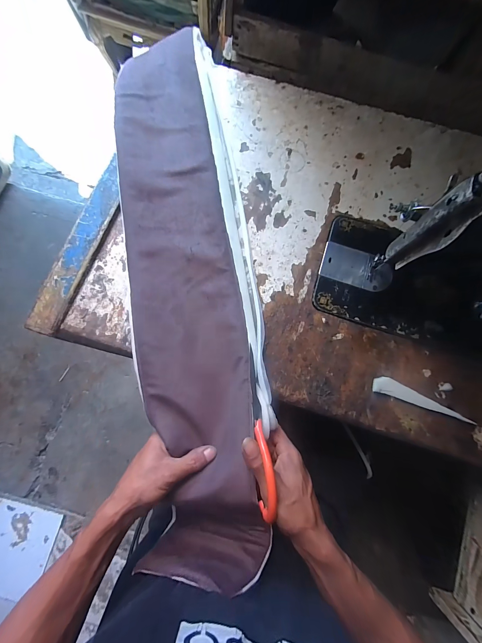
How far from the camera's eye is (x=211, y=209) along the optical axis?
426 mm

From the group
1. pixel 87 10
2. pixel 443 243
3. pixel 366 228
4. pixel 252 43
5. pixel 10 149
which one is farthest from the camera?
pixel 10 149

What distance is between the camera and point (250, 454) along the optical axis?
11.54 inches

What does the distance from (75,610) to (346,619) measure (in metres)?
0.293

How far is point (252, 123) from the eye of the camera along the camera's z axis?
490mm

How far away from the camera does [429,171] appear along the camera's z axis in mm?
477

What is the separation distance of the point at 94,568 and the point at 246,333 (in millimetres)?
327

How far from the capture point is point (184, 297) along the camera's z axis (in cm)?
39.9

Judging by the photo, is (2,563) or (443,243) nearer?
(443,243)

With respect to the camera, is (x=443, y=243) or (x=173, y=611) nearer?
(x=173, y=611)

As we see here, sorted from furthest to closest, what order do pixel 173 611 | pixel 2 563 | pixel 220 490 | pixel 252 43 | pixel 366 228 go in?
pixel 2 563
pixel 252 43
pixel 366 228
pixel 220 490
pixel 173 611

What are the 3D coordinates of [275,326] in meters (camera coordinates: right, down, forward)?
(0.054, 0.008, 0.407)

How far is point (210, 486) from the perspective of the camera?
328 millimetres

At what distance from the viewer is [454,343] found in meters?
0.412

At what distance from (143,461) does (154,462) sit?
13 millimetres

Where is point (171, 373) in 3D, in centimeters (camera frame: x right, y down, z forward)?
(-9.9, 7.4, 37.3)

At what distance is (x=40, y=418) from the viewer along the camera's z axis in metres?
1.018

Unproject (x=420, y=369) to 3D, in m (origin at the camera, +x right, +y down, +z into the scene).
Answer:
(0.276, 0.074, 0.403)

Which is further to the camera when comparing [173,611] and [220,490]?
[220,490]

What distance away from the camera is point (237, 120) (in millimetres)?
490

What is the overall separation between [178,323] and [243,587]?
1.072ft

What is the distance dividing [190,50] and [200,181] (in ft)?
0.886

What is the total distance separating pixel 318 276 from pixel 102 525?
0.439m
